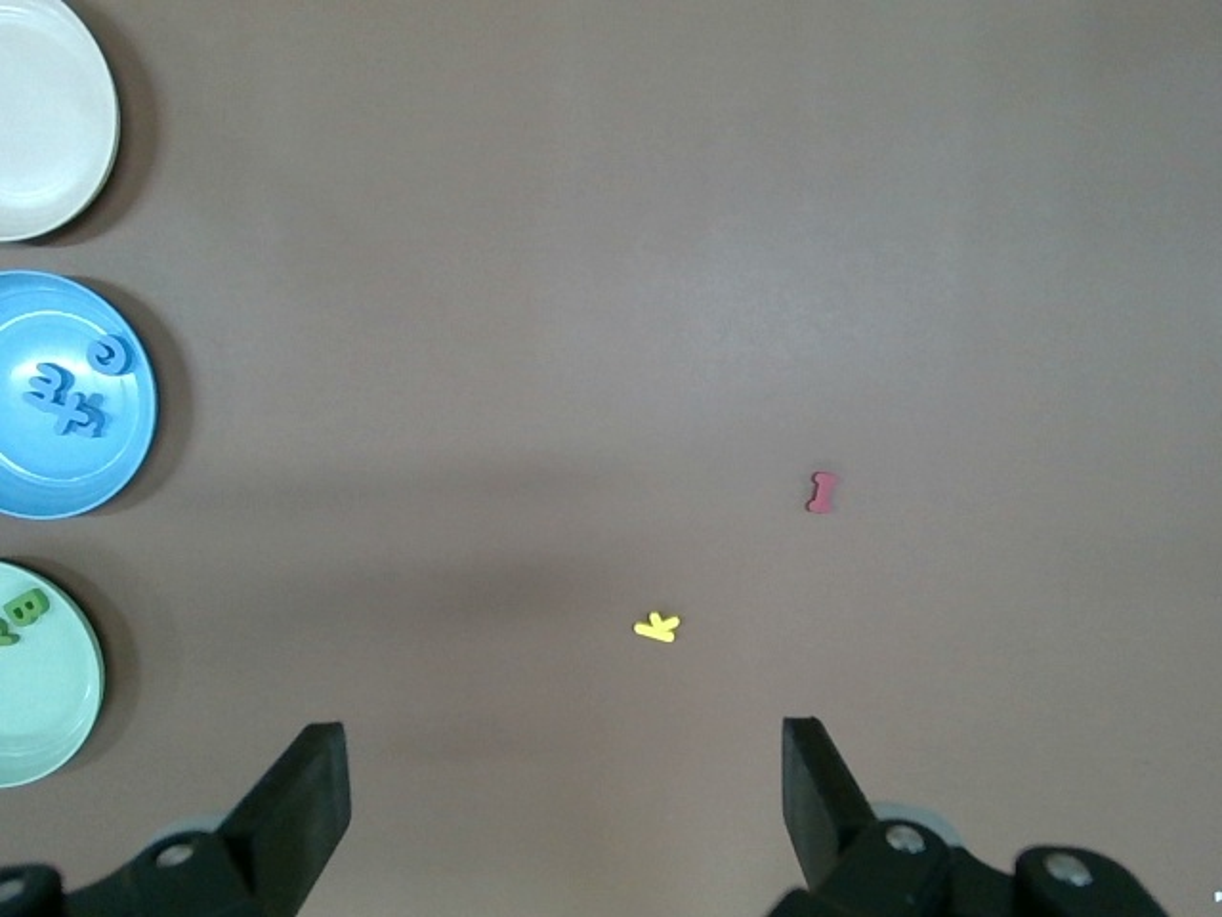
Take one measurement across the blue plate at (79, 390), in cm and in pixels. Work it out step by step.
Physical size ≈ 18.3 cm
Opposite edges: (78, 285), (78, 512)
Size in pixels = 512 − 285 = 227 px
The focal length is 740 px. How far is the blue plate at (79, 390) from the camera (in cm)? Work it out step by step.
Depth = focal length × physical size ÷ size in pixels = 740 × 18.3 ÷ 227 = 59.7 cm
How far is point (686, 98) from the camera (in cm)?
56.6
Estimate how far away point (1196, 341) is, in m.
0.576
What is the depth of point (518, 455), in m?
0.602
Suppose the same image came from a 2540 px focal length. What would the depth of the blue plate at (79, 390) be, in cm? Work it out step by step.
Depth = focal length × physical size ÷ size in pixels = 2540 × 18.3 ÷ 227 = 204.8 cm
